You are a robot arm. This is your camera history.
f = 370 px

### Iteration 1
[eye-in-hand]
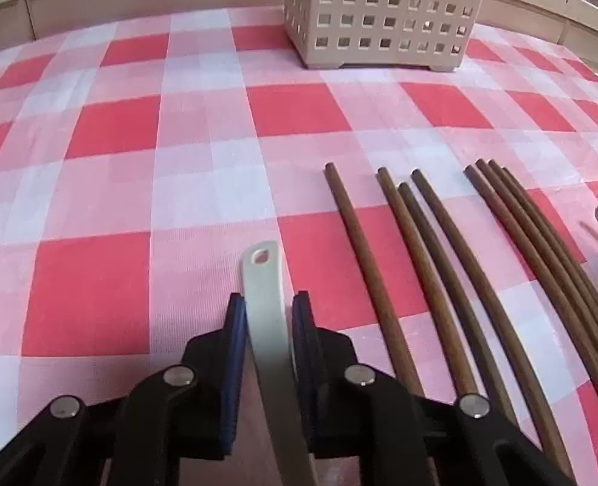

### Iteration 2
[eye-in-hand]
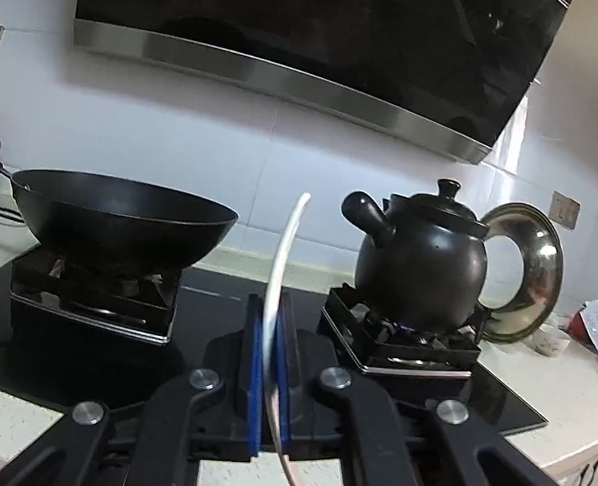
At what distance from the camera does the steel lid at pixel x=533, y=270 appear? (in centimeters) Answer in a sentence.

The scene depth at the steel lid at pixel x=533, y=270 is 65.9 centimeters.

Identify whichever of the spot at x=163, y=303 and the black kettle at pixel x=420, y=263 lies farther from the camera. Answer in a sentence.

Given the spot at x=163, y=303 and the black kettle at pixel x=420, y=263, the farther one from the lens is the black kettle at pixel x=420, y=263.

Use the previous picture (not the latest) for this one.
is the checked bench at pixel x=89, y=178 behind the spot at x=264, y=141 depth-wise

no

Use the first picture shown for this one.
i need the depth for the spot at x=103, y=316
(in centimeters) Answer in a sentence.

Measured from the camera, the spot at x=103, y=316 is 13.0 centimeters away.

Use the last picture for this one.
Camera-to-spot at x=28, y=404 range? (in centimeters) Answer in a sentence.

The spot at x=28, y=404 lies at roughly 23.4 centimeters from the camera.

